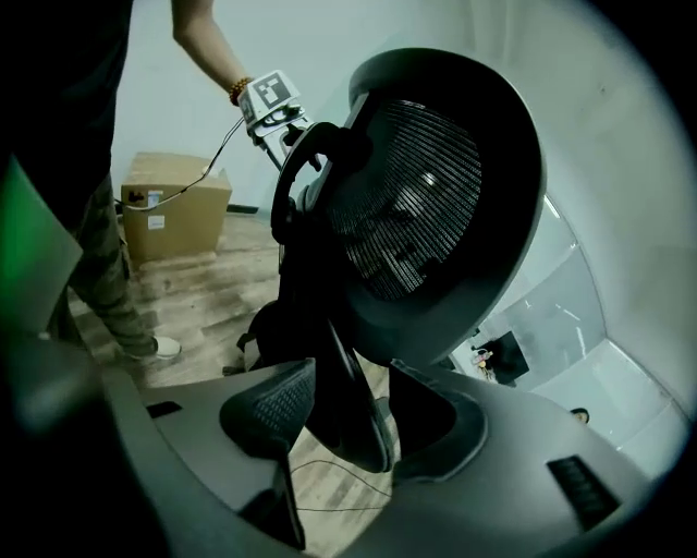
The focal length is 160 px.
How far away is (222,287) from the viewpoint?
100.9cm

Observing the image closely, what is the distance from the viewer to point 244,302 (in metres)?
1.07

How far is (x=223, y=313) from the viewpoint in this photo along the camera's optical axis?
0.92 meters

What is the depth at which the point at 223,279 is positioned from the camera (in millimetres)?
1045

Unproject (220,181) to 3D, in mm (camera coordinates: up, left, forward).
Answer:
(633, 840, 815)

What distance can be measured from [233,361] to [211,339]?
7.25 inches

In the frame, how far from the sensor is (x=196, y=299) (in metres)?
0.83

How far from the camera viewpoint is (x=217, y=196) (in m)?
0.81

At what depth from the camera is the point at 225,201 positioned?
0.88 m

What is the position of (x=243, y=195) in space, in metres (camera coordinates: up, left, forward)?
(0.892, 1.139, 1.477)

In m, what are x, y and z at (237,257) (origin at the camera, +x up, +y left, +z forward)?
(0.179, 0.949, 1.238)

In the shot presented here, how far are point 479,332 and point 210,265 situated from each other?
2.59 metres

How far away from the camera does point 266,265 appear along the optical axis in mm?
1406

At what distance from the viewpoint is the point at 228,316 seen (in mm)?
926
